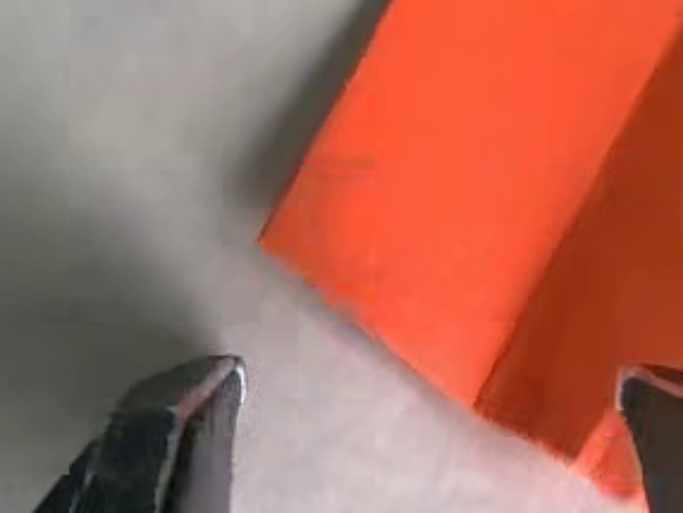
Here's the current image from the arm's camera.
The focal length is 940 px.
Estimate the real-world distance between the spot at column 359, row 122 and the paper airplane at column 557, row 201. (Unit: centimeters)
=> 3.7 centimeters
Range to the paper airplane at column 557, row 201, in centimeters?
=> 14.2 centimeters
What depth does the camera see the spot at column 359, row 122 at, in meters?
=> 0.123 meters
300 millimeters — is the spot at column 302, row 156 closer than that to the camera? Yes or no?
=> yes
